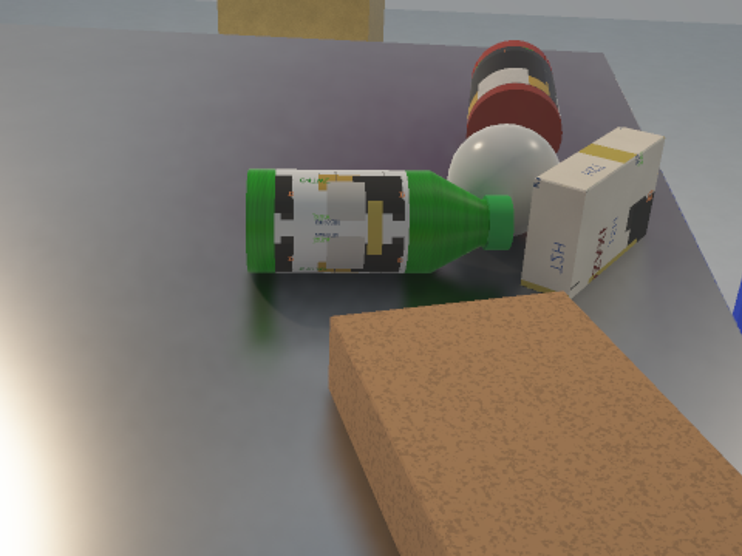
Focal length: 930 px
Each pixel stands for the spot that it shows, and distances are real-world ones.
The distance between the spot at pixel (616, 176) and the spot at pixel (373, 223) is 13.1 centimeters.
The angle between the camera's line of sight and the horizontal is 28°.
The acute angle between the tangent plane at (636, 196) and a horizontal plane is 90°.
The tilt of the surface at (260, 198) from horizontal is 40°.
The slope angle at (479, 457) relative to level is 0°.
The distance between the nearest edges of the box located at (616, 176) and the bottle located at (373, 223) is 0.8 centimeters.
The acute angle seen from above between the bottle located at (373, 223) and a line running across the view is 4°.
